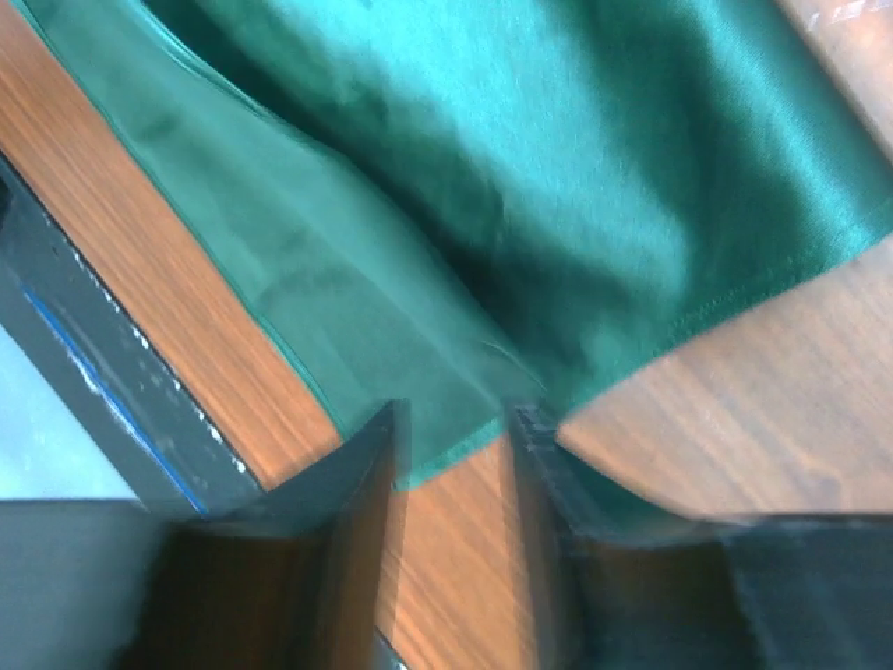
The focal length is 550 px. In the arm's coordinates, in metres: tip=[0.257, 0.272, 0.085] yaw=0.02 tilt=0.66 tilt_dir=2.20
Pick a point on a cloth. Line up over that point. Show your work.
Cloth: pixel (466, 203)
Where the gripper would land: (531, 330)
Offset right in the picture ≈ -0.027 m
Offset up in the picture ≈ 0.047 m
Picture right, in the arm's axes = (cos(yaw), sin(yaw)) = (cos(0.02), sin(0.02)) = (1.000, 0.020)
Picture up, in the arm's axes = (-sin(yaw), cos(yaw)) = (-0.020, 1.000)
Move = offset right * picture right + offset up * picture up = -0.027 * (1.000, 0.020) + 0.047 * (-0.020, 1.000) = (-0.028, 0.046) m
New position = tip + move = (0.257, 0.272) + (-0.028, 0.046) = (0.229, 0.318) m
Length of the move = sqrt((-0.028)^2 + 0.046^2) = 0.054 m
Lined up already (within 0.02 m)? 0.054 >= 0.02, so no
